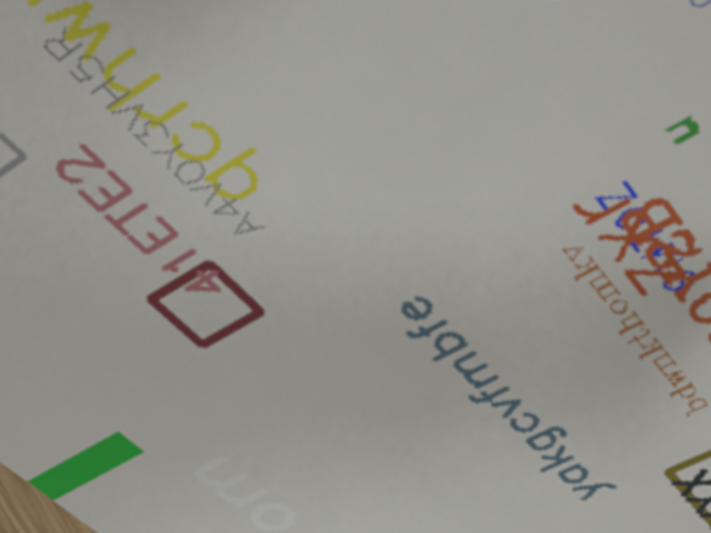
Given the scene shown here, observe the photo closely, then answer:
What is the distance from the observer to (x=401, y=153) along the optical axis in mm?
155

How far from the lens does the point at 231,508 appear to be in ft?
0.673

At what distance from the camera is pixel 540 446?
189mm

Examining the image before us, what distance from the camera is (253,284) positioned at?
0.172 metres

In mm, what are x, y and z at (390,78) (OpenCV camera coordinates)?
(5, -25, 148)

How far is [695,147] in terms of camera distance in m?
0.150

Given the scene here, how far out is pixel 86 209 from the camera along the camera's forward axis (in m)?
0.166

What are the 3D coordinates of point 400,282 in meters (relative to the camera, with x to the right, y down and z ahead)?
(0.007, 0.002, 0.169)

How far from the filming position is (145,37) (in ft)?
0.484

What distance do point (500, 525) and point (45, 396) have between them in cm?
8.2

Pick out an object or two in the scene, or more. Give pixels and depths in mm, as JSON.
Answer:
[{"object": "box", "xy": [342, 218], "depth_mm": 163}]

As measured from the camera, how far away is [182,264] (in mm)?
171
